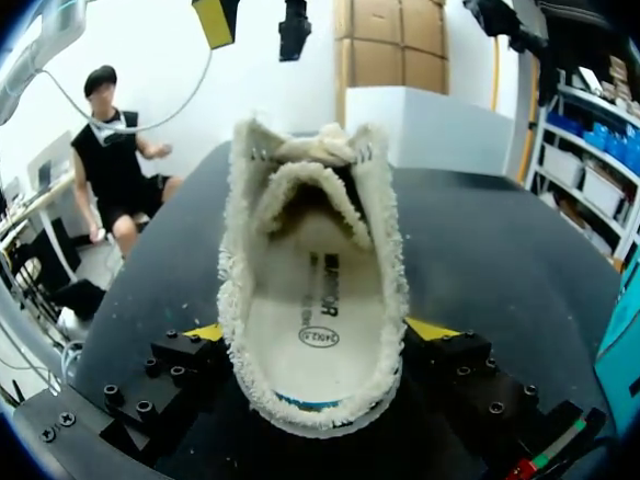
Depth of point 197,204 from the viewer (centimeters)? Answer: approx. 26.7 cm
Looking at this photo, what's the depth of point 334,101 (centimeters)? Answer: approx. 130.0 cm
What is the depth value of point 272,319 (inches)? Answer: approx. 3.9 in
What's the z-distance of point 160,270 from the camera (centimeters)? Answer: approx. 16.5 cm
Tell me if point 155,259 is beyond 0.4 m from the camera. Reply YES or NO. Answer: NO
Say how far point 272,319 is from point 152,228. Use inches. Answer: approx. 8.7 in
